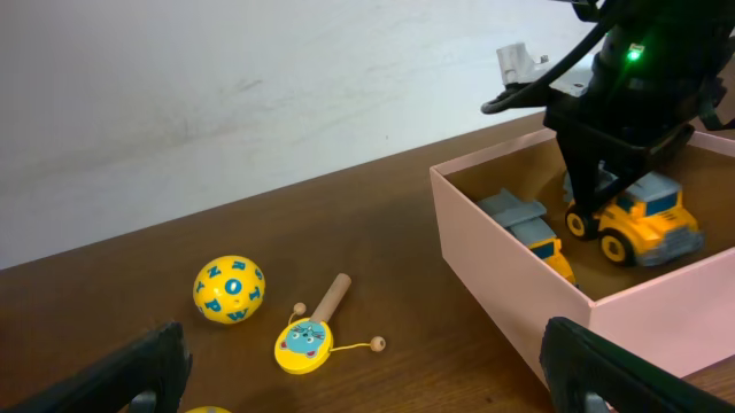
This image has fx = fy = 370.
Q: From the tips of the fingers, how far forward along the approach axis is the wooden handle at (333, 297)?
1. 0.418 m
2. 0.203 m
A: 2
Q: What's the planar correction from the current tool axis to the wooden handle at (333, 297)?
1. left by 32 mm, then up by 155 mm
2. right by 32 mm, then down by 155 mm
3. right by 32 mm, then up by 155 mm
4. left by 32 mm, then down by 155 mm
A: 4
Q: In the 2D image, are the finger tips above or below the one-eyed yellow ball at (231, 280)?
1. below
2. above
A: 1
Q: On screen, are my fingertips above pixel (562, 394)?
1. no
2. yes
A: 2
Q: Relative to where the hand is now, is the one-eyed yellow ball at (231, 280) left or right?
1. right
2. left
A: 2
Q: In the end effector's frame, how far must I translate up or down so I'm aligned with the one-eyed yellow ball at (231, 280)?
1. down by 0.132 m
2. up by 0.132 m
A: 1
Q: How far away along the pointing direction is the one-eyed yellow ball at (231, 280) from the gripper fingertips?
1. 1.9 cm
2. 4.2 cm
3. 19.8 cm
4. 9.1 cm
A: 3
